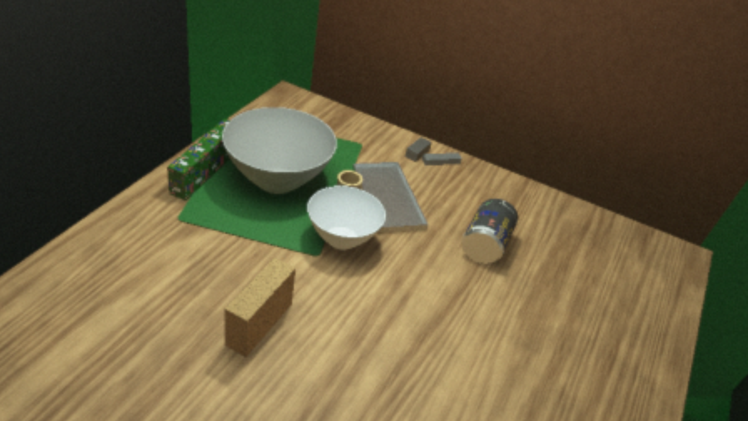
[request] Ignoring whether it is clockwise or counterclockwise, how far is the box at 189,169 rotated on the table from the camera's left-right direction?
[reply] 68°
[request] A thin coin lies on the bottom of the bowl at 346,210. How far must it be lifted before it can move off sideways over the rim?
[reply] 6.3 cm
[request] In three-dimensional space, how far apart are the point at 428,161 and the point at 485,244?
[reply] 29.5 cm
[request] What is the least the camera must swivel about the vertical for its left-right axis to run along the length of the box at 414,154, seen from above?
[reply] 57°
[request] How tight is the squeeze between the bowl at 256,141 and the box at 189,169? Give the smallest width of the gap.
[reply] 2.1 cm
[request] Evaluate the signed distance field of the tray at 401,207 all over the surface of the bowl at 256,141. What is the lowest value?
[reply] 8.8 cm
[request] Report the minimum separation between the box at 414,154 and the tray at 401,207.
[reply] 4.5 cm
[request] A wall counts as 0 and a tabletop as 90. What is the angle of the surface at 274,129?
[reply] 32°
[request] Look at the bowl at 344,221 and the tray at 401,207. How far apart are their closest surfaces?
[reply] 3.0 cm
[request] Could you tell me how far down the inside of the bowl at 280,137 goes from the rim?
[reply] 9.7 cm
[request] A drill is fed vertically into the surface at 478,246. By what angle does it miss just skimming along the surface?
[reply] 0°
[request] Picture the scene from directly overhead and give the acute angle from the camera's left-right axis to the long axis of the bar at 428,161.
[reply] 16°
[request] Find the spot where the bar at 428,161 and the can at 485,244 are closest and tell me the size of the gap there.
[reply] 18.6 cm
